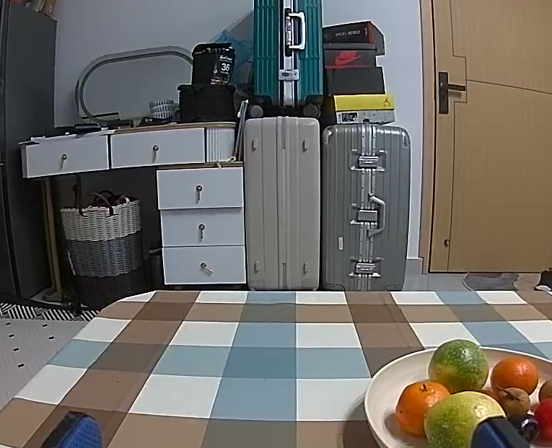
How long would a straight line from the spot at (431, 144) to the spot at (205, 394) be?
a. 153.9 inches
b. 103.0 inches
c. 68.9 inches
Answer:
b.
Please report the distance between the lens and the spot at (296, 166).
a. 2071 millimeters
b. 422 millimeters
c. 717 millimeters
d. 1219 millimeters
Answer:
a.
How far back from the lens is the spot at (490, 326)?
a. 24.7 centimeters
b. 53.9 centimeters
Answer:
b.
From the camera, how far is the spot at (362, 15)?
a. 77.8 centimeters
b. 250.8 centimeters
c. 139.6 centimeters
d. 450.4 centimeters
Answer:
b.
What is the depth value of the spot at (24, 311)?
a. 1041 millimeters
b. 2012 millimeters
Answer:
b.
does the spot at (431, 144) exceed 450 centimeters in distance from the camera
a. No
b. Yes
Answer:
a.
